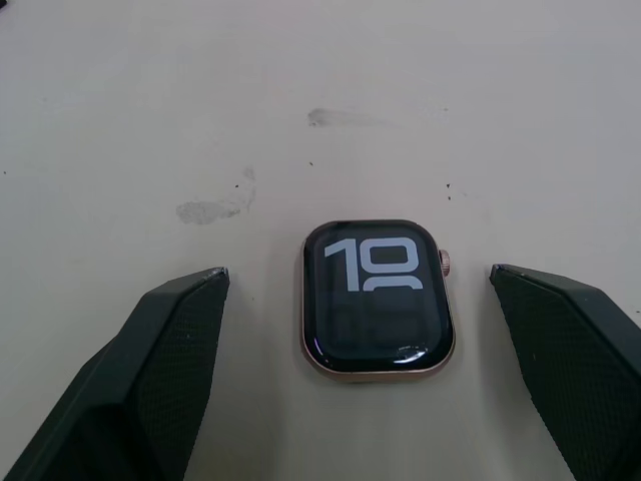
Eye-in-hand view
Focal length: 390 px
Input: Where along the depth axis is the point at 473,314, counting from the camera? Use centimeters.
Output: Roughly 10 centimeters.
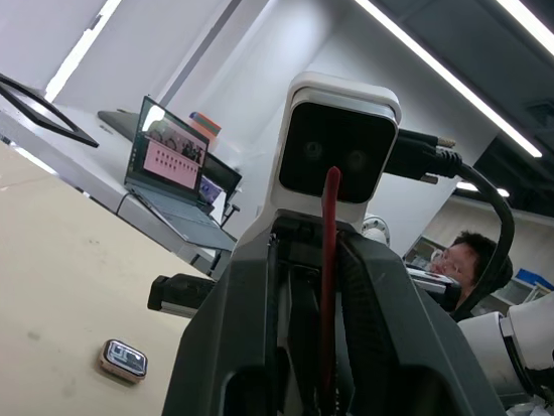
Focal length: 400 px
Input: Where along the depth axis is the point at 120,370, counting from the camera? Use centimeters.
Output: Roughly 31 centimeters.
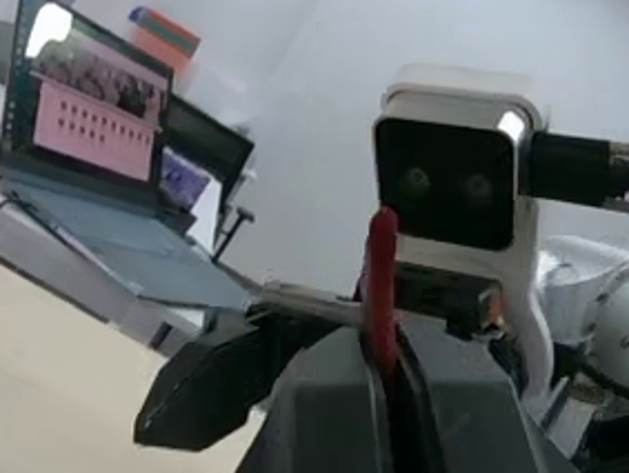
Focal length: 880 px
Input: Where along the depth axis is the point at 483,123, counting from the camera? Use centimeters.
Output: Roughly 23 centimeters.
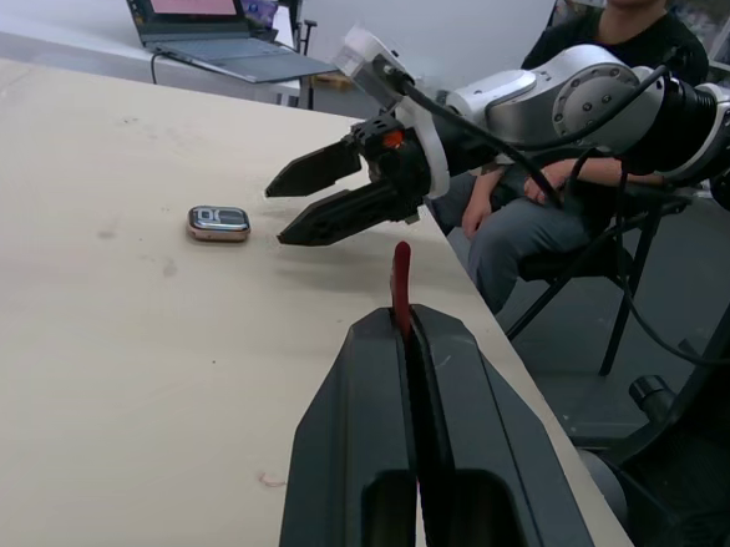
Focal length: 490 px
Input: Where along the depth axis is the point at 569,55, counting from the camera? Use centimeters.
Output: Roughly 31 centimeters.
